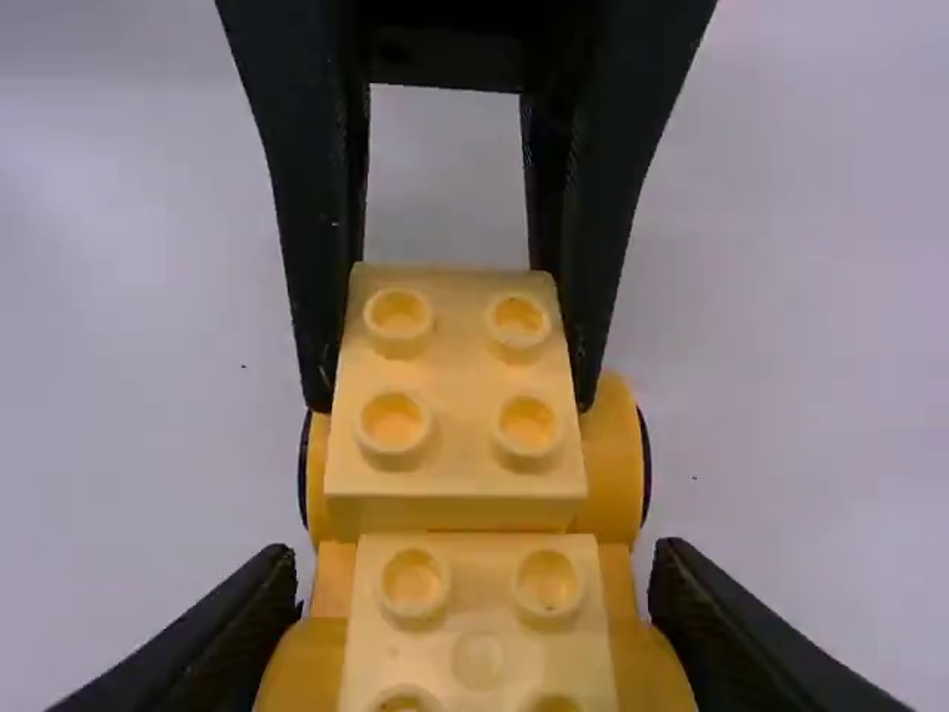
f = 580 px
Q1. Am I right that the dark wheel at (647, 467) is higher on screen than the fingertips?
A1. yes

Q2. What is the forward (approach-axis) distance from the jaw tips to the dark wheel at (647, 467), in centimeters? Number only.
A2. 1.5

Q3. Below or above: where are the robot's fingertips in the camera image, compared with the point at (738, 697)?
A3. above

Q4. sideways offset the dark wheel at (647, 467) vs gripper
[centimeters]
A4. right 3.0

